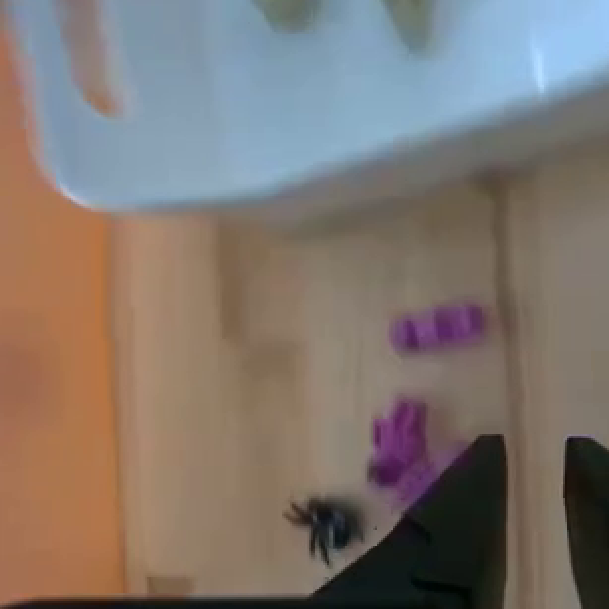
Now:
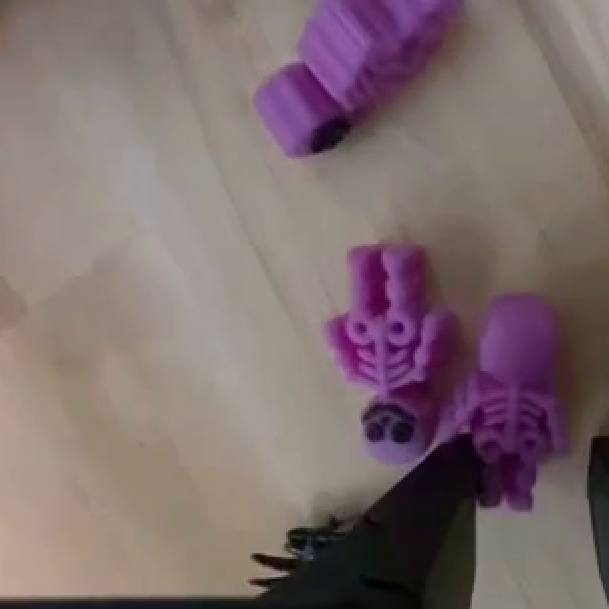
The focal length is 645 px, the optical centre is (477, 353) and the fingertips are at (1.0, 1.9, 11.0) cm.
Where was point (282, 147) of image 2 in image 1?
[390, 348]
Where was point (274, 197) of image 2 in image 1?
[377, 362]
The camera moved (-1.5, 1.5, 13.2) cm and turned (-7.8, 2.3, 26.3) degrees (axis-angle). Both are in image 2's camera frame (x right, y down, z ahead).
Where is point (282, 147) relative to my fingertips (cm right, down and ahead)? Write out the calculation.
In image 1: (390, 348)
Lens distortion: small
With the camera's turn undone = (390, 348) rotated by (7.8, -2.3, -26.3) degrees = (351, 308)
Disparity in y = 308 - 147 = 161 px
Pixels from centre = 308 - 353 = -45 px
Depth = (focal length × move down - pixels from centre × move ahead) / disparity = (645 × 1.5 - (-45) × 13.2) / 161 = (967.5 - (-594)) / 161 = 1561.5 / 161 = 9.7 cm
Right of the camera = (x - centre x) × depth / focal length = (282 - 477) × 9.7 / 645 = -2.9 cm
Down from the camera = (y - centre y) × depth / focal length = (147 - 353) × 9.7 / 645 = -3.1 cm
From the fingertips = (right, down, depth) - fingertips = (-2.9, -3.1, 9.7) - (1.0, 1.9, 11.0) = (-3.9, -5.0, -1.3) cm
Between the fingers? no
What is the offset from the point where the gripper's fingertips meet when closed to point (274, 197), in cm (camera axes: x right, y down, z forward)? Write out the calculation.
In image 1: (377, 362)
Lens distortion: small
With the camera's turn undone = (377, 362) rotated by (7.8, -2.3, -26.3) degrees = (345, 327)
Disparity in y = 327 - 197 = 130 px
Pixels from centre = 327 - 353 = -26 px
Depth = (focal length × move down - pixels from centre × move ahead) / disparity = (645 × 1.5 - (-26) × 13.2) / 130 = (967.5 - (-343.2)) / 130 = 1310.7 / 130 = 10.1 cm
Right of the camera = (x - centre x) × depth / focal length = (274 - 477) × 10.1 / 645 = -3.2 cm
Down from the camera = (y - centre y) × depth / focal length = (197 - 353) × 10.1 / 645 = -2.4 cm
From the fingertips = (right, down, depth) - fingertips = (-3.2, -2.4, 10.1) - (1.0, 1.9, 11.0) = (-4.2, -4.3, -0.9) cm
Between the fingers? no
